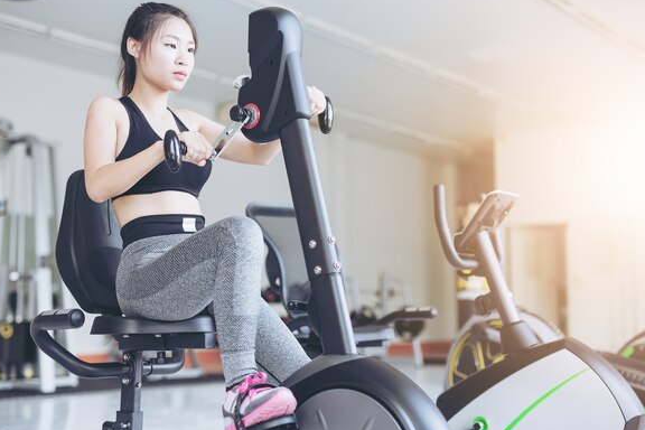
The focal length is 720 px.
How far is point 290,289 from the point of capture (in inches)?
119

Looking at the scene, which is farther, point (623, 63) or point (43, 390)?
point (623, 63)

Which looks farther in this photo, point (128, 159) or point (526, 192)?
point (526, 192)

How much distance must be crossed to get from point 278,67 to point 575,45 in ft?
17.6

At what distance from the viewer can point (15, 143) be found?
5.62m

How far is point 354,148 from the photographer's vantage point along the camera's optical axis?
9726mm

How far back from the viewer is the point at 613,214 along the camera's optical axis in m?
8.24

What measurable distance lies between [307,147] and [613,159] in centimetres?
770

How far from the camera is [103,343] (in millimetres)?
6464

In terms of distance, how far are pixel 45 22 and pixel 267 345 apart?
16.5 feet

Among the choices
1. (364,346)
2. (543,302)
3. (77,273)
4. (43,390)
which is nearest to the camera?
(77,273)

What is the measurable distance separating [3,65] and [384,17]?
336cm

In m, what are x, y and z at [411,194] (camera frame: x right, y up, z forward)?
(1.33, 0.31, 10.74)

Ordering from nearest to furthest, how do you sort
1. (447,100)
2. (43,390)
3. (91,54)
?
(43,390) → (91,54) → (447,100)

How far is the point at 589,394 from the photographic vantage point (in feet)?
6.52

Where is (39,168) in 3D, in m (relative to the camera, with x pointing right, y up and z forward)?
(-2.23, 0.37, 5.64)

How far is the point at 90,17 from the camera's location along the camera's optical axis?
5.61m

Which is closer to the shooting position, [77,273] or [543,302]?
[77,273]

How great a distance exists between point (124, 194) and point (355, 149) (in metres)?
8.25

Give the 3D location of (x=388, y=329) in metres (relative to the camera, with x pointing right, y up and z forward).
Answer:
(0.24, -0.42, 2.66)

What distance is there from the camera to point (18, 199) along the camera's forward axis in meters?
5.96

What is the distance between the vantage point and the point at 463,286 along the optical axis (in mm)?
8290

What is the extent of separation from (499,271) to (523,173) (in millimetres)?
7068
